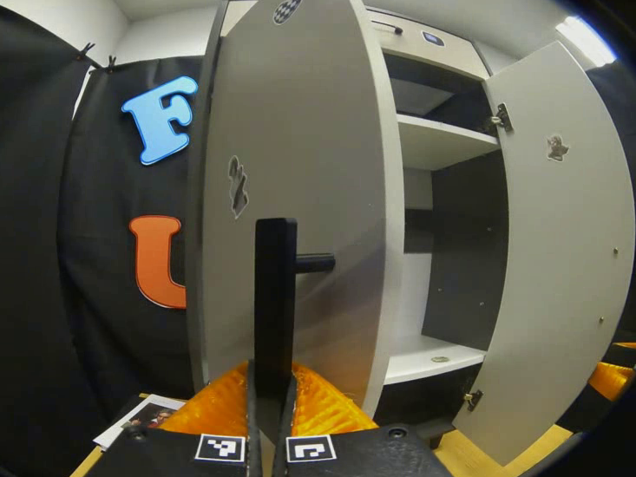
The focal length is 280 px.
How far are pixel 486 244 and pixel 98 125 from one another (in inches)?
42.61

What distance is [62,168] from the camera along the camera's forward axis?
540mm

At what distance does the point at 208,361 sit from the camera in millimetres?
247

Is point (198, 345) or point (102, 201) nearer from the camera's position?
point (198, 345)

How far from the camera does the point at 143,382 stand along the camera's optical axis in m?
0.625

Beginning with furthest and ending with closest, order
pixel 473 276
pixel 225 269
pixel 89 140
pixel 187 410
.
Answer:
pixel 89 140, pixel 473 276, pixel 225 269, pixel 187 410

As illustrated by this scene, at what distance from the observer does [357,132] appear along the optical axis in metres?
0.130

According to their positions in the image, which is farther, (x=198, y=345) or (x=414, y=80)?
(x=414, y=80)

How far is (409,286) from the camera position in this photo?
2.025ft

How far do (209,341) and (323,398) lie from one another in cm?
18.2

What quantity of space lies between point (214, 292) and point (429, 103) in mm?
582

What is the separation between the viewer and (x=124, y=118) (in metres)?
0.631

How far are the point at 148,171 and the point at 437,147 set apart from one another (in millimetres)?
721

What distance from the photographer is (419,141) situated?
399mm

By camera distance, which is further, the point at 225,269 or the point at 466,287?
the point at 466,287

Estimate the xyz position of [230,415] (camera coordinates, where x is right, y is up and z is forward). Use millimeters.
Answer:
(-32, -82, 86)

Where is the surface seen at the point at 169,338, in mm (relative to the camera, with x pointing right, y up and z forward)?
(-412, -328, 658)

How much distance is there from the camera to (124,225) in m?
0.635

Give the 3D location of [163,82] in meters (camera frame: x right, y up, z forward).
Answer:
(-0.476, 0.588, 0.666)

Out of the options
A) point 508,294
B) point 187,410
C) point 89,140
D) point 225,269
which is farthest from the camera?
point 89,140

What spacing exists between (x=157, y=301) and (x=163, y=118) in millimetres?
620

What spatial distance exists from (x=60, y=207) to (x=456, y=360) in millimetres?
1064

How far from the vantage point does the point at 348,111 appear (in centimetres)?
13.3
